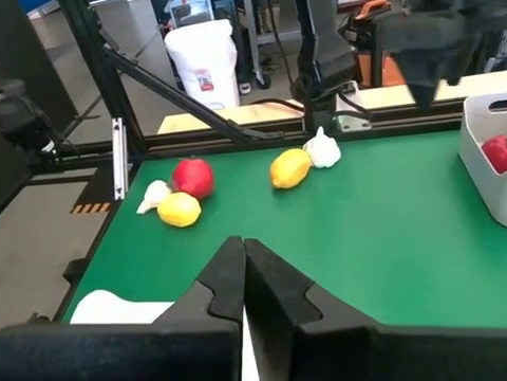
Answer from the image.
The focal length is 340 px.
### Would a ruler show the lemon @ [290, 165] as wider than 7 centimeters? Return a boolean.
false

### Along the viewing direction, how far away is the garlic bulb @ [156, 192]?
about 55.7 centimeters

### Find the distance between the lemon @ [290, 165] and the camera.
about 52.3 centimeters

